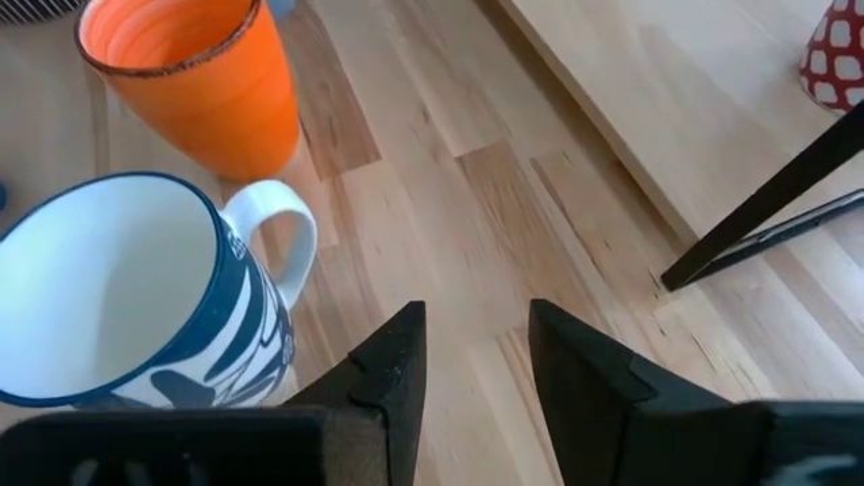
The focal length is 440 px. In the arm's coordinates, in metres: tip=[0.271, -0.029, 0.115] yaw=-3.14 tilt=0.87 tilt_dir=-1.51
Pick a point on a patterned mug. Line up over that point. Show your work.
Patterned mug: at (122, 292)
Going straight down, the gripper lands at: (479, 404)
Gap right in the picture ≈ -0.145 m
Gap up in the picture ≈ 0.031 m
Picture right, in the arm's axes = (cos(yaw), sin(yaw)) = (cos(-3.14), sin(-3.14)) = (-1.000, -0.002)
Picture up, in the arm's axes = (-sin(yaw), cos(yaw)) = (0.002, -1.000)
Move = gap right × picture right + gap up × picture up = -0.145 × (-1.000, -0.002) + 0.031 × (0.002, -1.000) = (0.145, -0.031) m
Target = tip + move = (0.271, -0.029) + (0.145, -0.031) = (0.416, -0.060) m
Distance to move = √(0.145² + (-0.031)²) = 0.148 m
Lined up before the move (within 0.02 m)? 0.148 ≥ 0.02, so no
